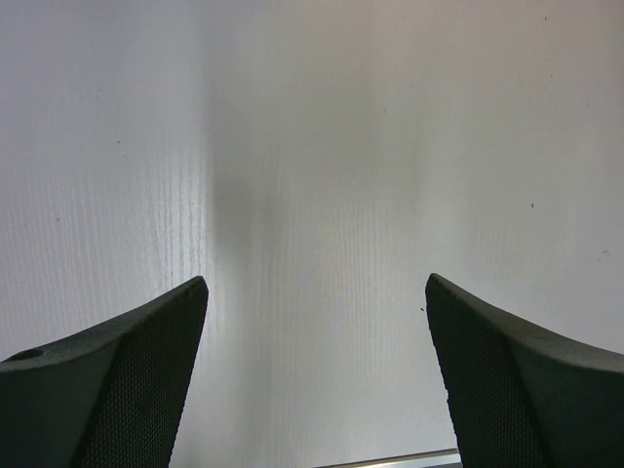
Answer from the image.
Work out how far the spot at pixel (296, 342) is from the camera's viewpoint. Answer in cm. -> 28.1
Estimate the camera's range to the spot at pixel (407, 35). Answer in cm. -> 26.1
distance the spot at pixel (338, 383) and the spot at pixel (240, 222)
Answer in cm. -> 14.4
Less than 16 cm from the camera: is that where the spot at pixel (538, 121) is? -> nope
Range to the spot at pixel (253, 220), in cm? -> 26.2
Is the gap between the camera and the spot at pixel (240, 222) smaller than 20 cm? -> nope
